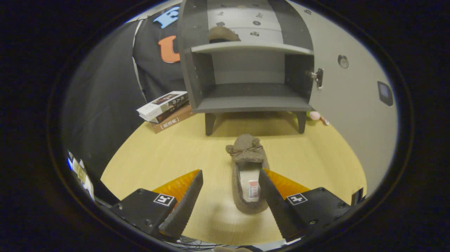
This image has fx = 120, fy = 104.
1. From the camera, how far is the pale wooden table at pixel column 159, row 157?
137 mm
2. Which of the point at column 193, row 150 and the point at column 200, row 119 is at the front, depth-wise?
The point at column 193, row 150
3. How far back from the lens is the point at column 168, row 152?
147 mm
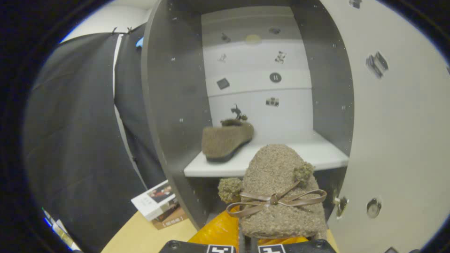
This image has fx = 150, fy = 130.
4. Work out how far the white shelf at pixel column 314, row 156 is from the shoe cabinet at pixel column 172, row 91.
358 mm
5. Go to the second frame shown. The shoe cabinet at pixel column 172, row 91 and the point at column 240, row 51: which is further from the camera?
The point at column 240, row 51
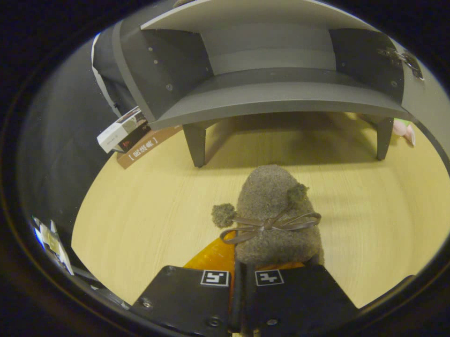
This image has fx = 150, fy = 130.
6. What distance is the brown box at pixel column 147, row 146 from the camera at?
176 mm
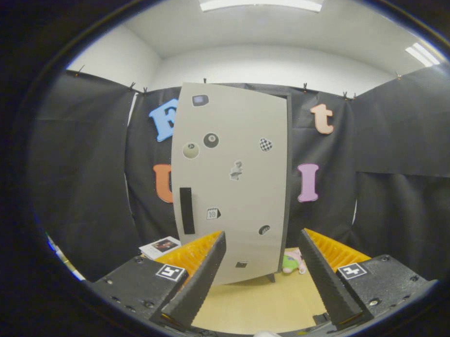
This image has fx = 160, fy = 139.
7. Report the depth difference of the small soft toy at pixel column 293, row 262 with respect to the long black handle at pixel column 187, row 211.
235 mm
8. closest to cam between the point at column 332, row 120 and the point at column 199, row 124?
The point at column 199, row 124
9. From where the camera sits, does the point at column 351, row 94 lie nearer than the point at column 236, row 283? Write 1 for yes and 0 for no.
0
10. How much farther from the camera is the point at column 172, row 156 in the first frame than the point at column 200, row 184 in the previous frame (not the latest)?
20 mm
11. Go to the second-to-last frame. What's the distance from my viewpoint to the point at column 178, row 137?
184 mm
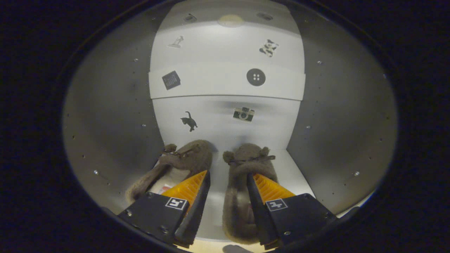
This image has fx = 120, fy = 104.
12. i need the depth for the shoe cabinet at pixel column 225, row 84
211 mm
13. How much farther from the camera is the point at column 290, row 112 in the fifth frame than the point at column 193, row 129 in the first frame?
55 mm
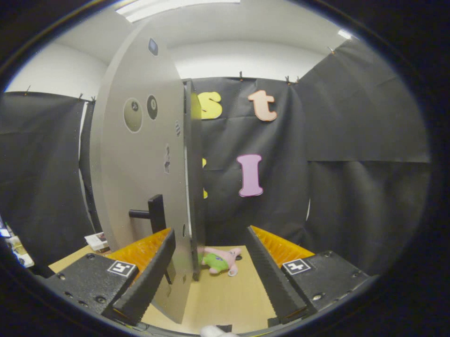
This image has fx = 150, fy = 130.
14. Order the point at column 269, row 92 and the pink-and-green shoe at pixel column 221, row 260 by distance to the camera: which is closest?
The pink-and-green shoe at pixel column 221, row 260
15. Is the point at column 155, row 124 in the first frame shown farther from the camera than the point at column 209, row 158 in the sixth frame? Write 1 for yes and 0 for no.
0
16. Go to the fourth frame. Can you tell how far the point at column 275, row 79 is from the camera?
1078 mm
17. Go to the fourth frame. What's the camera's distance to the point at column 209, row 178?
410 mm
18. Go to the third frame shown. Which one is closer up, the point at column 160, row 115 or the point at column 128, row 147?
The point at column 160, row 115
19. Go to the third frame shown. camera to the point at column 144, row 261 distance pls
82 mm
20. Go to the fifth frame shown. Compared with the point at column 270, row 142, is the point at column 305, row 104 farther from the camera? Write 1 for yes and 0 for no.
0
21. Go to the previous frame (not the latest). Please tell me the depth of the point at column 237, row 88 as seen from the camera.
215 mm
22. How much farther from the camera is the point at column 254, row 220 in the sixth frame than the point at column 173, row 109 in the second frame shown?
723 mm
